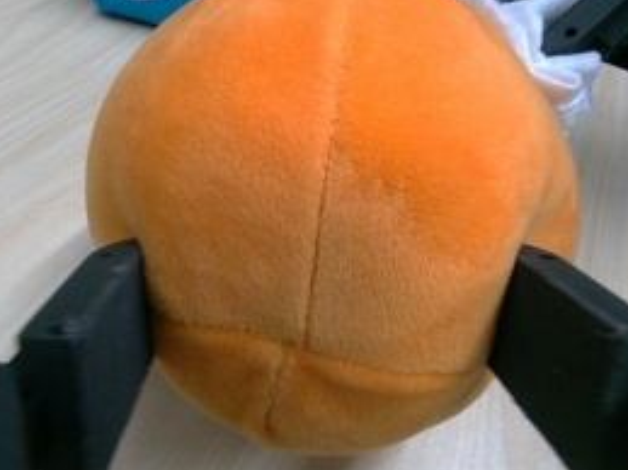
(1) What distance separates the surface at [226, 226] from the camera? A rough figure will do.
Solution: 8 cm
(2) Depth estimate for the surface at [71, 468], please. A rough figure will do.
Solution: 7 cm
(3) I'd like the distance from the camera to the surface at [306, 284]. A rough figure will do.
Solution: 8 cm
(4) checking depth order, the surface at [442, 90] or the surface at [42, 296] nearer the camera?
Solution: the surface at [442, 90]
(5) I'd like the distance from the camera to the surface at [430, 296]. A rough figure will do.
Solution: 8 cm
(6) Compute the norm of the vector from the surface at [71, 468] to the surface at [282, 274]. A rough figure will do.
Solution: 4 cm
(7) How far off is the surface at [282, 274] from whoever took this picture? A rough figure will do.
Solution: 8 cm
